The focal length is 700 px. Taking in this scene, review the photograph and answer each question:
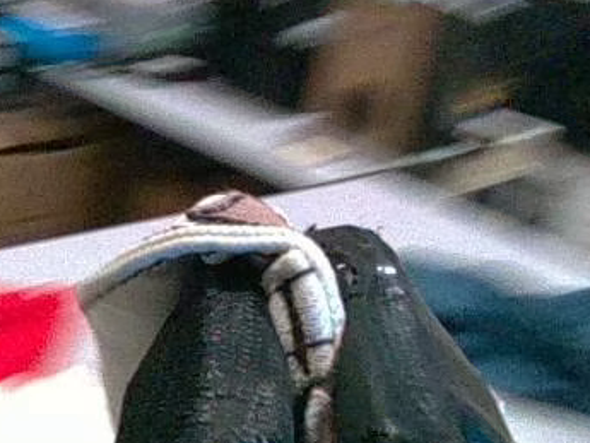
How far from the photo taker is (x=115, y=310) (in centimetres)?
7.7

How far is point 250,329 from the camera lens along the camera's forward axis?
0.066 m

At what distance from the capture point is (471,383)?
67mm

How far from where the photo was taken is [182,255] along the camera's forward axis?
7.4cm

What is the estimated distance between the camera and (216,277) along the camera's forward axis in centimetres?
7.2

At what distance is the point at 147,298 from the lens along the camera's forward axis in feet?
0.250

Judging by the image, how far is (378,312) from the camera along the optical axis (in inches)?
2.72

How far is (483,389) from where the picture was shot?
6.8 centimetres

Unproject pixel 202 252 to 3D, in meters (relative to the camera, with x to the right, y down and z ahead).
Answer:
(-0.010, 0.003, 0.074)

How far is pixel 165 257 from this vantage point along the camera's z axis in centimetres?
7.4
